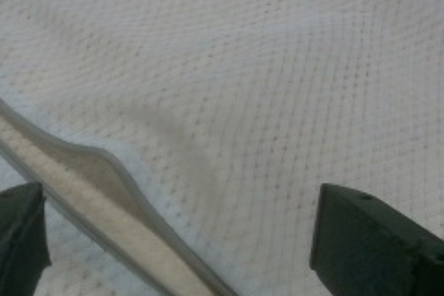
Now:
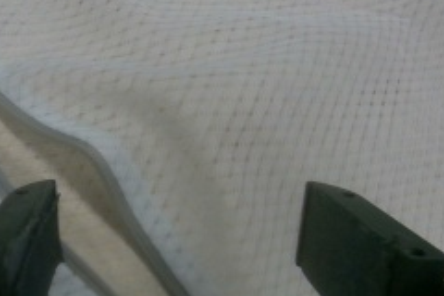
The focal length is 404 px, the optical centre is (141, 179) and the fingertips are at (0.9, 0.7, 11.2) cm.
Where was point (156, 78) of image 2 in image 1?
[153, 93]
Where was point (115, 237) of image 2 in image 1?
[137, 223]
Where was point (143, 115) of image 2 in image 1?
[146, 123]
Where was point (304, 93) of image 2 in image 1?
[278, 86]
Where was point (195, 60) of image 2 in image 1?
[183, 75]
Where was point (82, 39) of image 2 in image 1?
[92, 75]
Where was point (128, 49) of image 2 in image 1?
[129, 75]
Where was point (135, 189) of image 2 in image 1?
[147, 180]
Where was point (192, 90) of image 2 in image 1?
[183, 98]
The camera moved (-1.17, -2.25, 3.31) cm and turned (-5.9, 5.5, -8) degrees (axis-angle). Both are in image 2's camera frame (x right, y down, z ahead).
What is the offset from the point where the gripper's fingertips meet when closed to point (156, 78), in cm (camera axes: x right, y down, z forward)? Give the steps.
In image 1: (153, 93)
Lens distortion: small
Corrected for the turn = (153, 93) rotated by (5.9, -5.5, 8) degrees = (129, 48)
Parallax in y = 48 − 78 = -30 px
Pixels from centre = 48 − 179 = -131 px
Depth = (focal length × move down − pixels from centre × move ahead) / parallax = (404 × (-2.25) − (-131) × 3.31) / (-30) = (-909 − (-433.61)) / (-30) = -475.39 / (-30) = 15.8 cm
Right of the camera = (x − centre x) × depth / focal length = (156 − 141) × 15.8 / 404 = 0.6 cm
Down from the camera = (y − centre y) × depth / focal length = (78 − 179) × 15.8 / 404 = -4.0 cm
Offset = (right, down, depth) − fingertips = (0.6, -4.0, 15.8) − (0.9, 0.7, 11.2) = (-0.3, -4.7, 4.6) cm
Would closing now pinch that exact spot? no
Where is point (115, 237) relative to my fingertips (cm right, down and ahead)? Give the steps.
In image 1: (137, 223)
Lens distortion: small
Corrected for the turn = (137, 223) rotated by (5.9, -5.5, 8) degrees = (95, 178)
Parallax in y = 178 − 237 = -59 px
Pixels from centre = 178 − 179 = -1 px
Depth = (focal length × move down − pixels from centre × move ahead) / parallax = (404 × (-2.25) − (-1) × 3.31) / (-59) = (-909 − (-3.31)) / (-59) = -905.69 / (-59) = 15.4 cm
Right of the camera = (x − centre x) × depth / focal length = (115 − 141) × 15.4 / 404 = -1.0 cm
Down from the camera = (y − centre y) × depth / focal length = (237 − 179) × 15.4 / 404 = 2.2 cm
Offset = (right, down, depth) − fingertips = (-1.0, 2.2, 15.4) − (0.9, 0.7, 11.2) = (-1.9, 1.5, 4.2) cm
Would closing now pinch that exact spot? no
